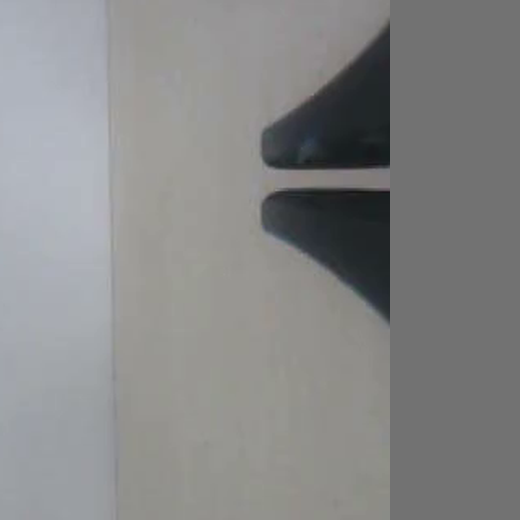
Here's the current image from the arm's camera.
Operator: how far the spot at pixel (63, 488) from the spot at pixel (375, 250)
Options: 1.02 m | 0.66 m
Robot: 0.66 m
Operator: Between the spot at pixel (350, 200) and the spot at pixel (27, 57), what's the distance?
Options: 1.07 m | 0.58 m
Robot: 0.58 m
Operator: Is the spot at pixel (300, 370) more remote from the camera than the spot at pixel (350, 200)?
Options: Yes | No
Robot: Yes
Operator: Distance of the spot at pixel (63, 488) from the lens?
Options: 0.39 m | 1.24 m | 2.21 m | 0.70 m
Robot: 0.70 m
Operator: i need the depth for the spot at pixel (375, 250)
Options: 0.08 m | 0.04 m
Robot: 0.08 m
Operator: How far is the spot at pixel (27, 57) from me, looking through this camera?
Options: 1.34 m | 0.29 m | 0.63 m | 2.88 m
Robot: 0.63 m
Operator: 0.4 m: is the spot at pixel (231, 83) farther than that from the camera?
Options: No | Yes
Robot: Yes
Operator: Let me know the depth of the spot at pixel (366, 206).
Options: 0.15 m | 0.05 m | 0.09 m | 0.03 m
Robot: 0.09 m
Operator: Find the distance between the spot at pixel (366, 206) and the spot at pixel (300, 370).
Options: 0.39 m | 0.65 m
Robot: 0.39 m
